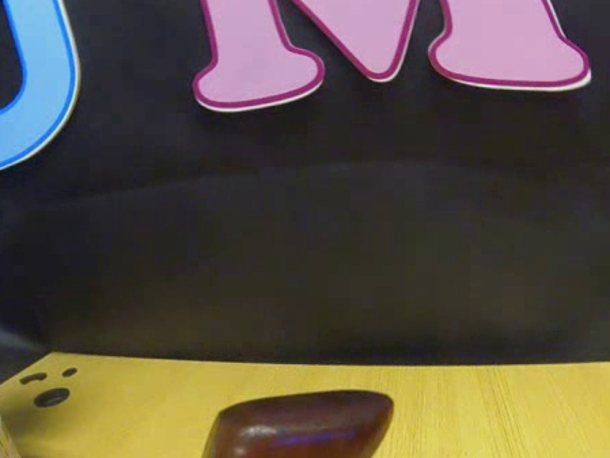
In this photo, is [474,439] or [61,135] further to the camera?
[61,135]

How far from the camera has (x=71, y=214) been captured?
1.497 feet

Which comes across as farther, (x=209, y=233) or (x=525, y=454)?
(x=209, y=233)

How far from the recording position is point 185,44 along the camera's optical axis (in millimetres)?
366

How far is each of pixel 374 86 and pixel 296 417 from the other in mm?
362

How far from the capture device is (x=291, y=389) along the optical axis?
480 mm

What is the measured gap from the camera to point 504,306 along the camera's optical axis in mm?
441

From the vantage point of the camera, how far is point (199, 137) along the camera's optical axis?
0.407m

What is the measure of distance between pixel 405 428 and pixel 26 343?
599 mm

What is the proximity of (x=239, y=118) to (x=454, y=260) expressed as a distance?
0.256 metres

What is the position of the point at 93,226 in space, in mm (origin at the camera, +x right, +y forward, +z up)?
(-238, 464, 12)

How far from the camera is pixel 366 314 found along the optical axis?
47.4 cm

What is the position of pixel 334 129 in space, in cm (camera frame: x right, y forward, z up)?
(2.9, 39.3, 10.3)

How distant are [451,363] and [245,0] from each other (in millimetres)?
485

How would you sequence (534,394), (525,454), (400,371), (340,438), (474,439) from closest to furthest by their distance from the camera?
(340,438), (525,454), (474,439), (534,394), (400,371)

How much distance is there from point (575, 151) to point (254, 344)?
0.443 metres

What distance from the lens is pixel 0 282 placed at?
0.525 m

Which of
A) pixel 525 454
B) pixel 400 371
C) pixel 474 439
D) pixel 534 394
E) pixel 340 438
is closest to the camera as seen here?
pixel 340 438

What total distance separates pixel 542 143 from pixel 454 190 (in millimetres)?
107

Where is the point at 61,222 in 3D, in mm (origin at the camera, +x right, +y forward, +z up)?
(-280, 464, 20)

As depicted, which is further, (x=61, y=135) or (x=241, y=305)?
(x=241, y=305)

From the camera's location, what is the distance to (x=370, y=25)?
34.4 cm

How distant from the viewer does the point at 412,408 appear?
416 millimetres
